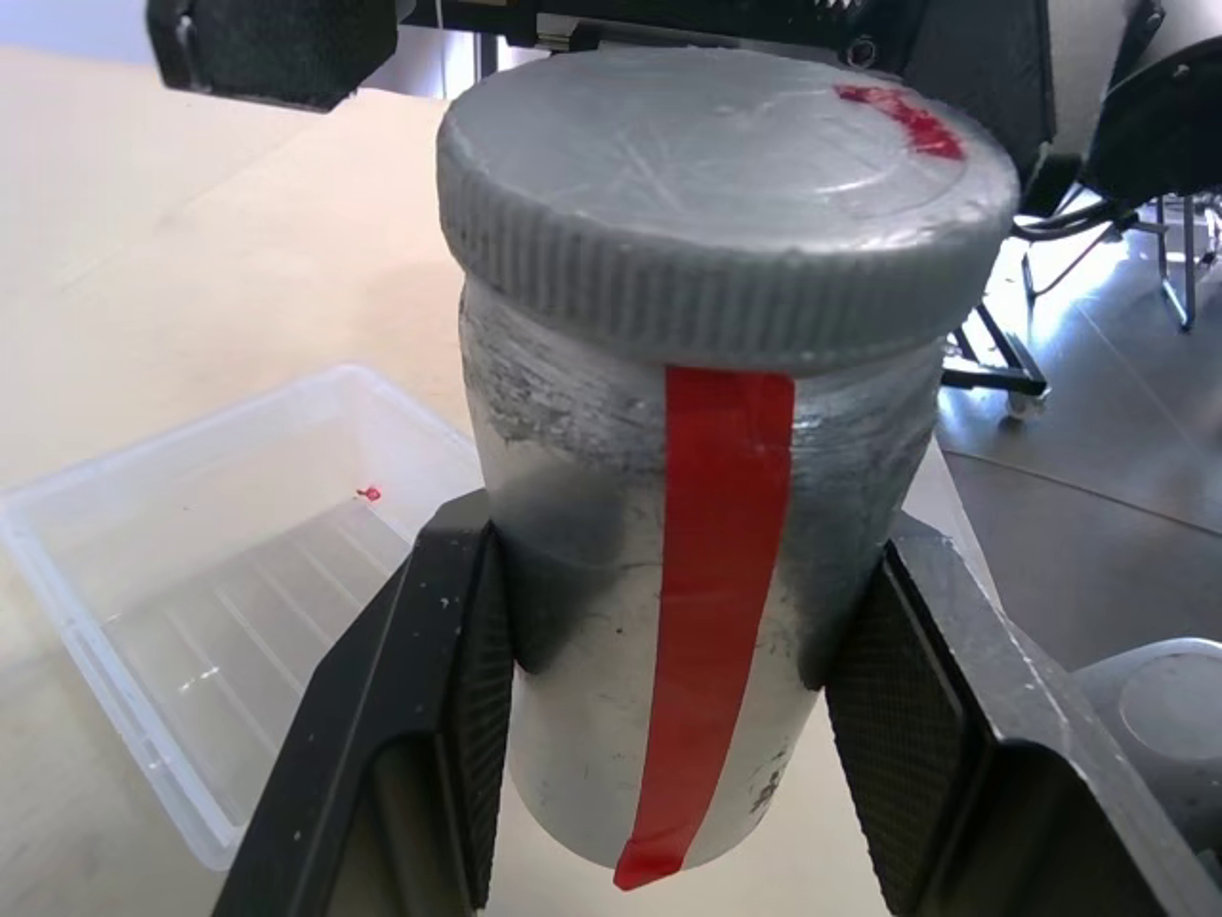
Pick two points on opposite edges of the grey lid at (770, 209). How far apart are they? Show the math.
Actual size ≈ 4.5 cm
Endpoints: (442, 209), (1012, 209)
Size in the image = 1012 - 442 = 570 px
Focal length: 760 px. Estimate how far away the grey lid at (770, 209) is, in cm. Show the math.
Depth = focal length * actual size / size in the image = 760 * 4.5 / 570 = 6.0 cm
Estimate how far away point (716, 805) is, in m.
0.090
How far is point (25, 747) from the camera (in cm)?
16.7
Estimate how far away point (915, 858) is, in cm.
6.6
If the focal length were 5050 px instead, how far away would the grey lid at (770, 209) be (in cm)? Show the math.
Depth = focal length * actual size / size in the image = 5050 * 4.5 / 570 = 39.9 cm
